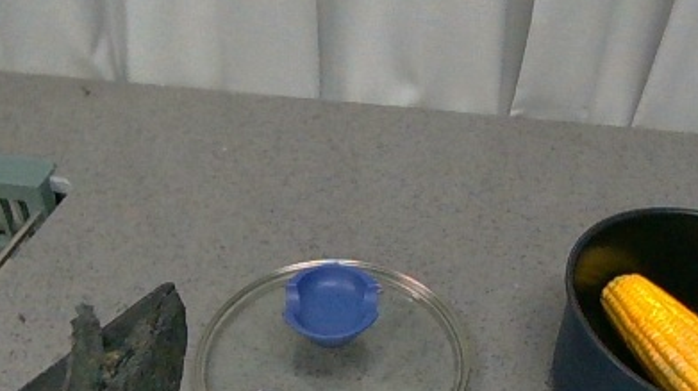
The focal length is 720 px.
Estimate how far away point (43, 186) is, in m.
0.599
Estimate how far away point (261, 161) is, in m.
0.639
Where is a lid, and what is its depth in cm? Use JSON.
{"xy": [331, 366], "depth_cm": 44.6}
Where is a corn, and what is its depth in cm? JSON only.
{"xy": [684, 356], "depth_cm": 39.0}
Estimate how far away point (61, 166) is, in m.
0.619
